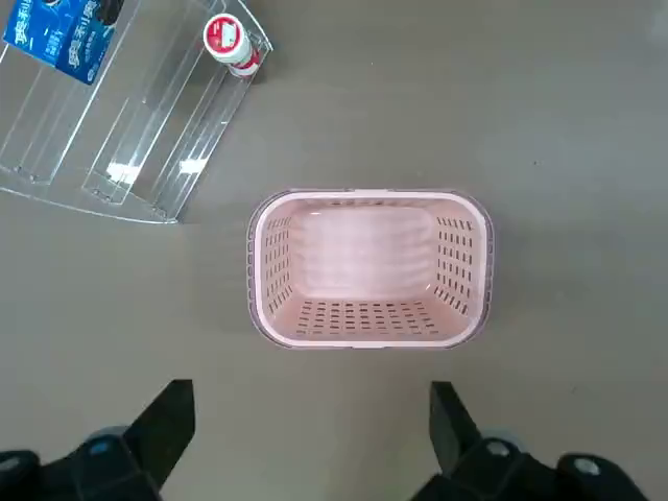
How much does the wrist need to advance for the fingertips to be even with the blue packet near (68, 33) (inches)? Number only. 10
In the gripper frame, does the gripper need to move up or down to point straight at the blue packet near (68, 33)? up
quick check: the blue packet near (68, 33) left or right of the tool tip left
